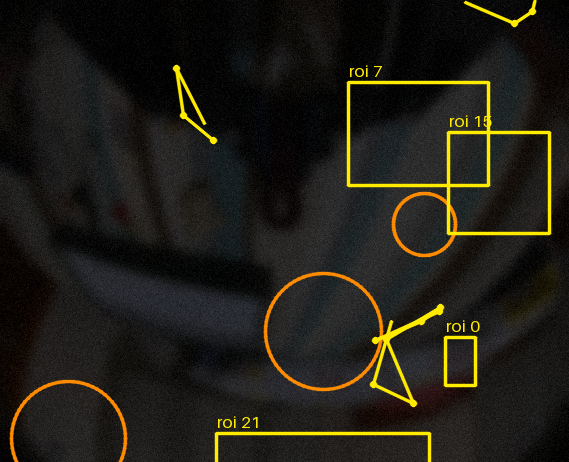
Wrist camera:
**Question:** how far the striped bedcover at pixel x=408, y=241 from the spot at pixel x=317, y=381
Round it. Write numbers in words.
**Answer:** twenty-five inches

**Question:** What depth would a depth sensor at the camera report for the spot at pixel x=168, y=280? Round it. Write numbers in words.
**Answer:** seven inches

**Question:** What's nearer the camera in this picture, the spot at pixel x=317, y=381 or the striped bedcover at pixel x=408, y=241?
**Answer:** the striped bedcover at pixel x=408, y=241

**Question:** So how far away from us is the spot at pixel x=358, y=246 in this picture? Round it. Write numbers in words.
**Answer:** seven inches

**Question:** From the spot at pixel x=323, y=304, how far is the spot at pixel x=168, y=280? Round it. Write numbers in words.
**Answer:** seven inches

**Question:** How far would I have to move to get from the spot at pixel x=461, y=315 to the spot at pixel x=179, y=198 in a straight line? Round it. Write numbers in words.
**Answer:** twenty-three inches

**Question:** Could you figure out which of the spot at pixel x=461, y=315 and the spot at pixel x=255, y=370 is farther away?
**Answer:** the spot at pixel x=255, y=370

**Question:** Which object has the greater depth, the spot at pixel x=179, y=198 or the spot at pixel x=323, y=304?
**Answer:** the spot at pixel x=323, y=304

